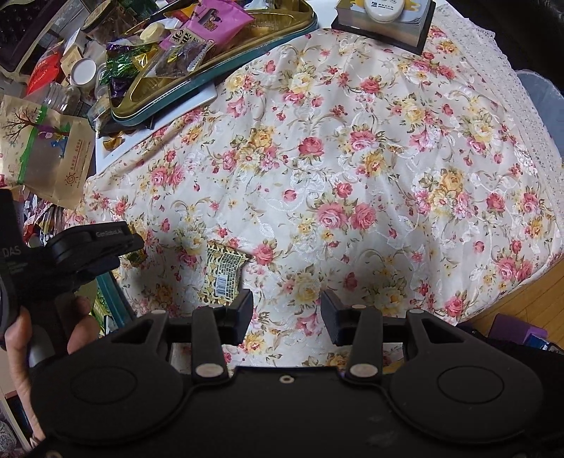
Prompt: Give me the direct distance from pixel (259,112) to the spot located at (222,278). (Unit: cm)
Response: 18.3 centimetres

Prompt: Is pixel (336,116) more distant from the camera than 40 centimetres?
Response: no

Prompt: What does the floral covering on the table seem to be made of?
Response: Fabric, with a lacy edge

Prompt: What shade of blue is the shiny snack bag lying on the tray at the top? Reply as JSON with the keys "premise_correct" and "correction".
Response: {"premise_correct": false, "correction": "The shiny bag on the tray is pinkish purple, not blue."}

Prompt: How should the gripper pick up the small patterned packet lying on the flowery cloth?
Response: Pinch it gently across its narrow sides

Prompt: is the camera less than 10 centimetres away from the spot located at (222,278)
Response: no

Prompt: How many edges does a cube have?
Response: Twelve

Prompt: How far does the camera sit from pixel (348,274) (cm)?
Response: 24.7 centimetres

